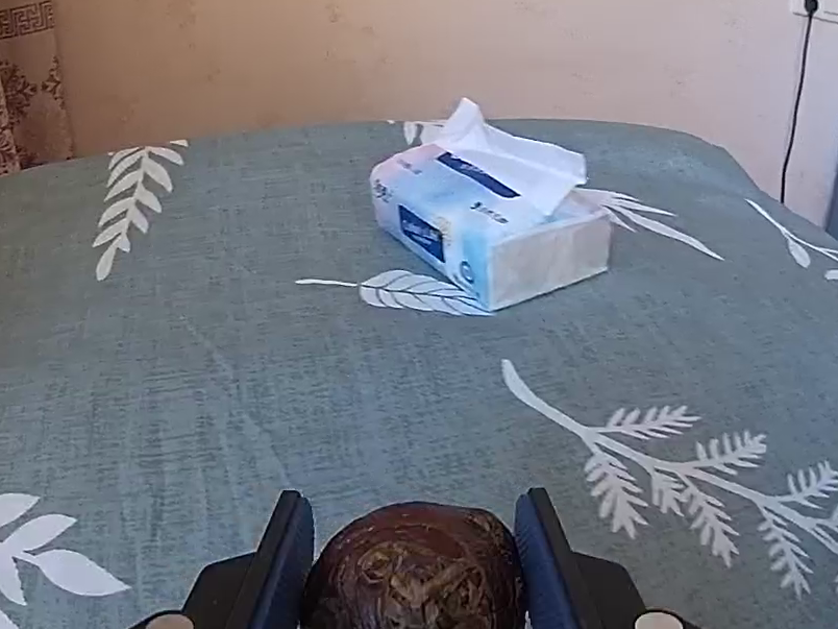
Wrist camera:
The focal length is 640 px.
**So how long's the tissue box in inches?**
5.7

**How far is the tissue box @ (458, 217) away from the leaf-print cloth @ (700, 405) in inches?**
6.3

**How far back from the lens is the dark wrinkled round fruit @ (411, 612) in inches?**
3.9

